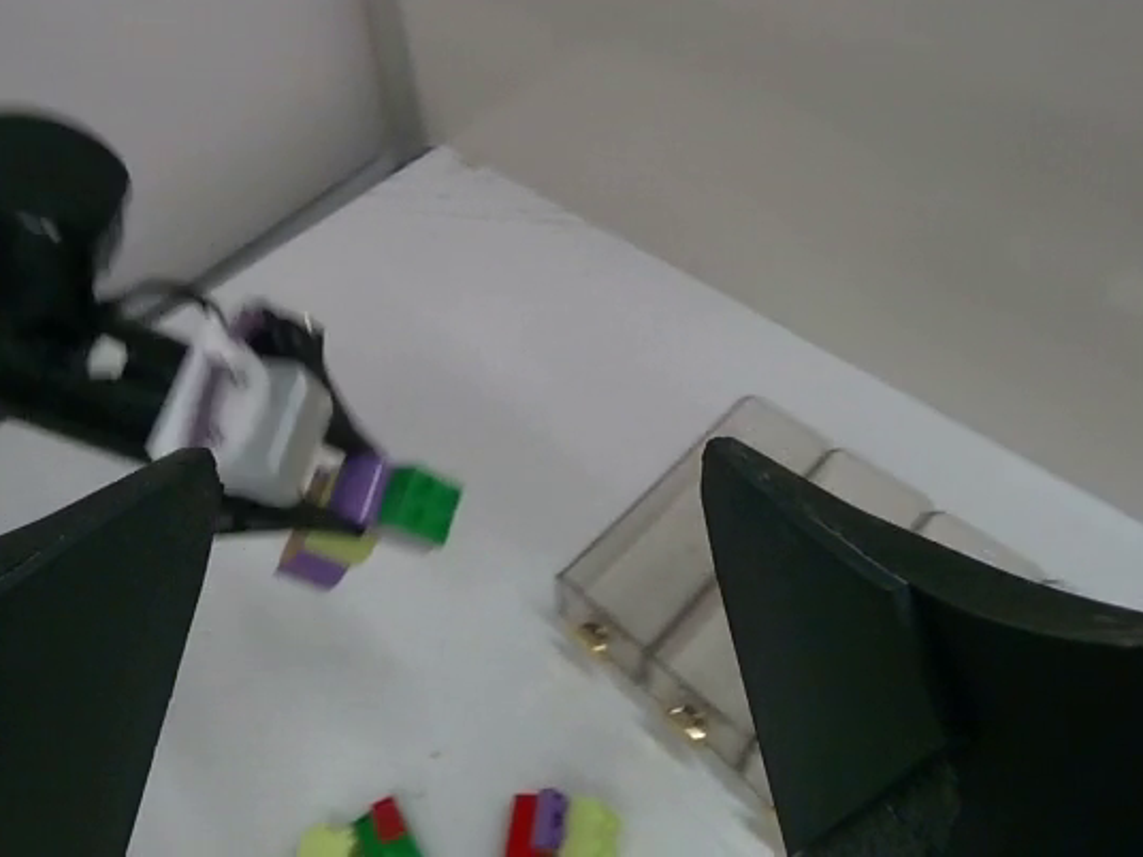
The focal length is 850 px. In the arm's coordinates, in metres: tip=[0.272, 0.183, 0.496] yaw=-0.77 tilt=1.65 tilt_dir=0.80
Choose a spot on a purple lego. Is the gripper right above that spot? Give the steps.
Purple lego: pixel (553, 804)
Where the gripper would land: below the picture
Gap right in the picture ~ 0.005 m
Gap up in the picture ~ 0.064 m
Picture right, in the arm's axes = (cos(yaw), sin(yaw)) = (cos(-0.77), sin(-0.77)) = (0.718, -0.696)
Picture up, in the arm's axes = (-sin(yaw), cos(yaw)) = (0.696, 0.718)
Move = gap right * picture right + gap up * picture up = 0.005 * (0.718, -0.696) + 0.064 * (0.696, 0.718) = (0.048, 0.042) m
Target = tip + move = (0.272, 0.183) + (0.048, 0.042) = (0.320, 0.225) m
Distance to move = sqrt(0.048**2 + 0.042**2) = 0.064 m
Lined up (within 0.02 m)? 0.064 >= 0.02, so no
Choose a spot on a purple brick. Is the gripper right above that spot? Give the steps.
Purple brick: pixel (363, 478)
Where the gripper would land: below the picture
Gap right in the picture ~ -0.073 m
Gap up in the picture ~ 0.149 m
Picture right, in the arm's axes = (cos(yaw), sin(yaw)) = (cos(-0.77), sin(-0.77)) = (0.718, -0.696)
Picture up, in the arm's axes = (-sin(yaw), cos(yaw)) = (0.696, 0.718)
Move = gap right * picture right + gap up * picture up = -0.073 * (0.718, -0.696) + 0.149 * (0.696, 0.718) = (0.051, 0.158) m
Target = tip + move = (0.272, 0.183) + (0.051, 0.158) = (0.323, 0.341) m
Distance to move = sqrt(0.051**2 + 0.158**2) = 0.166 m
Lined up (within 0.02 m)? 0.166 >= 0.02, so no
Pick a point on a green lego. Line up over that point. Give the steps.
Green lego: pixel (421, 504)
Where the gripper would land: below the picture
Gap right in the picture ~ -0.047 m
Gap up in the picture ~ 0.140 m
Picture right, in the arm's axes = (cos(yaw), sin(yaw)) = (cos(-0.77), sin(-0.77)) = (0.718, -0.696)
Picture up, in the arm's axes = (-sin(yaw), cos(yaw)) = (0.696, 0.718)
Move = gap right * picture right + gap up * picture up = -0.047 * (0.718, -0.696) + 0.140 * (0.696, 0.718) = (0.064, 0.133) m
Target = tip + move = (0.272, 0.183) + (0.064, 0.133) = (0.336, 0.316) m
Distance to move = sqrt(0.064**2 + 0.133**2) = 0.148 m
Lined up before moving (within 0.02 m)? 0.148 >= 0.02, so no
